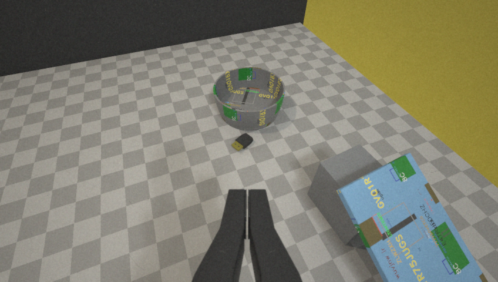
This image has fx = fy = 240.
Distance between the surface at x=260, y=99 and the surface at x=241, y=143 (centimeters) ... 9.5 centimeters
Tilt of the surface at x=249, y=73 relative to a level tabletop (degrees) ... 86°
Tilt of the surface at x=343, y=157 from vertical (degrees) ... 90°
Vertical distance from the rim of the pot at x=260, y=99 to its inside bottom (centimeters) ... 3.4 centimeters
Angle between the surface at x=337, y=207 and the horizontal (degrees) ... 90°
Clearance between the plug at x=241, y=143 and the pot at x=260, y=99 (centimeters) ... 0.9 centimeters
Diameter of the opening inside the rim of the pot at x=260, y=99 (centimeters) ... 9.9 centimeters
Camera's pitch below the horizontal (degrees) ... 50°
